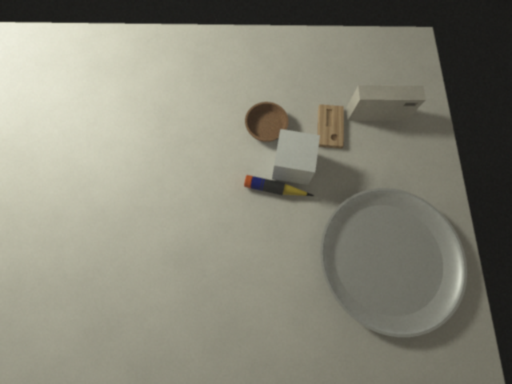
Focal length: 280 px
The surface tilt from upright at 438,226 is 60°.
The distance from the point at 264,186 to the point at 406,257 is 21 centimetres.
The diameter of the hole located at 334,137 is 1 centimetre.
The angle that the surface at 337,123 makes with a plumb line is 90°.
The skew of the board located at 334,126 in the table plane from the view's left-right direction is 85°.
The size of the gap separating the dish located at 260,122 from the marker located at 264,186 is 5 centimetres.
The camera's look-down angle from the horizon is 74°.
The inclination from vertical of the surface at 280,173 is 0°.
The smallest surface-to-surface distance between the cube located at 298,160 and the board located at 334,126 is 1 centimetre.
